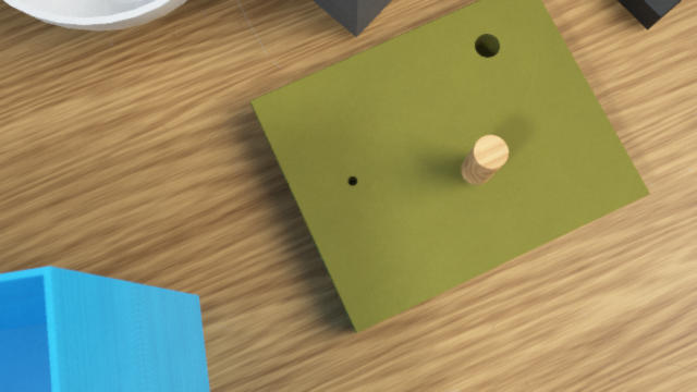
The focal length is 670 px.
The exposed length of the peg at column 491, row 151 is 2.9cm.
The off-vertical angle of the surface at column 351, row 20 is 0 degrees.
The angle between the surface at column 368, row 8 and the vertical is 0 degrees.
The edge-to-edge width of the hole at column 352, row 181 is 0.4cm.
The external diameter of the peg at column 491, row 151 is 1.3cm.
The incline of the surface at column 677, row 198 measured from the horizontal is 0 degrees.
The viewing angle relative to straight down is 11 degrees.
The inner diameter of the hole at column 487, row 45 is 1.1cm.
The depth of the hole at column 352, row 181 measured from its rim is 0.7cm.
